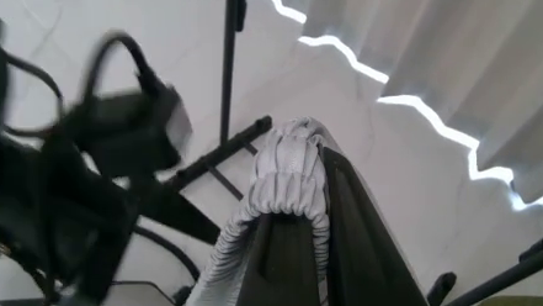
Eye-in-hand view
pixel x=113, y=84 distance from lens ... 1.37 metres
line length pixel x=393, y=170 to pixel x=291, y=49 ... 0.63 metres
depth difference (pixel x=291, y=49 farther than pixel x=393, y=170) ... 0.28 metres
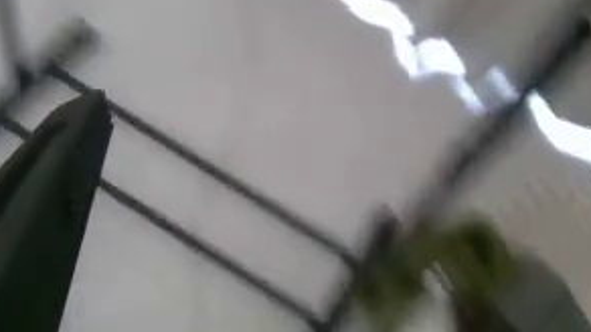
pixel x=484, y=43 distance from lens ... 1.47 metres
line length pixel x=484, y=43 to pixel x=136, y=152 ... 0.81 metres
